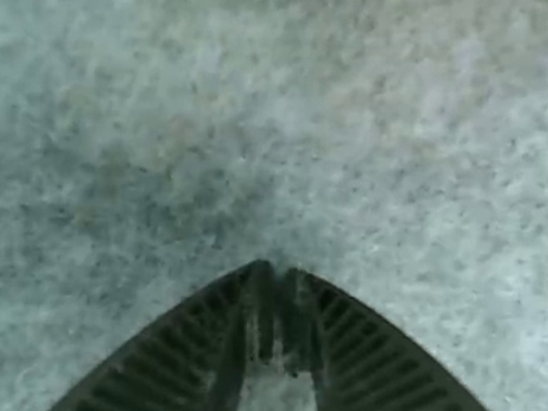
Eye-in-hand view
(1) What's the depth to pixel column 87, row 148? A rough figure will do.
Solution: 150 mm
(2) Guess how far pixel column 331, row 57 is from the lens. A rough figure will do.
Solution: 146 mm
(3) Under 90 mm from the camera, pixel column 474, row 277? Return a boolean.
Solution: false
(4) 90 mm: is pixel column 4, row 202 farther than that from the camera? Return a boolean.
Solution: true
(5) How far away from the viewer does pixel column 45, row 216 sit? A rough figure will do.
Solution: 152 mm
